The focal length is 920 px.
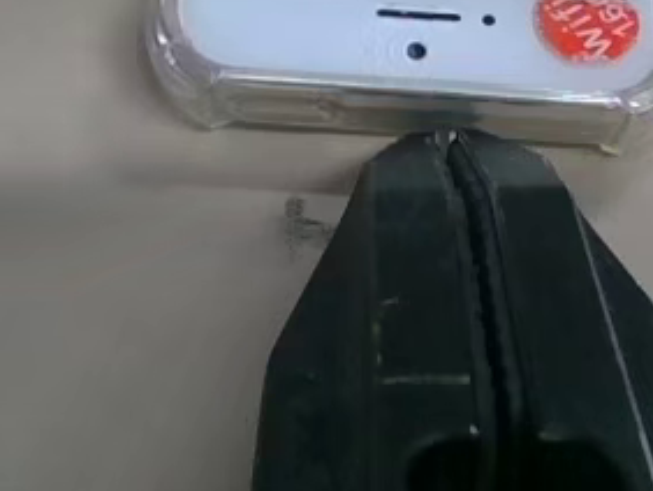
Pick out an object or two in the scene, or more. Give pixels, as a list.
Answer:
- clear plastic phone case (649,45)

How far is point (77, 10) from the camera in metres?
0.110

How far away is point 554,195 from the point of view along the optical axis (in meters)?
0.086

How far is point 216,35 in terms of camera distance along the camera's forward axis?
0.334ft

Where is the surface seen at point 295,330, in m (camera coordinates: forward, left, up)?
(0.072, 0.002, -0.006)

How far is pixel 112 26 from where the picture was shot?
109 mm

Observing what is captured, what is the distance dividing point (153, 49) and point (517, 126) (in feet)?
0.139

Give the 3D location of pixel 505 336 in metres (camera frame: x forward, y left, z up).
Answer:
(0.066, -0.013, -0.006)

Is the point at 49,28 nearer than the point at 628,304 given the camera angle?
No

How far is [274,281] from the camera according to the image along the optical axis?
98 mm

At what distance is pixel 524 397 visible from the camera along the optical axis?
61 mm

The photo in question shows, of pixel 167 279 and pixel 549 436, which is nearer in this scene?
pixel 549 436

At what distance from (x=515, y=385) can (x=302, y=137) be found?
0.049m

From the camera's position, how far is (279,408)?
6.4 cm

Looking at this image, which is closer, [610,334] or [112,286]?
[610,334]

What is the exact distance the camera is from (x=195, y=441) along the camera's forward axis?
9.2 centimetres

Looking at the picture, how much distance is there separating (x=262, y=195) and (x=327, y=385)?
40 millimetres
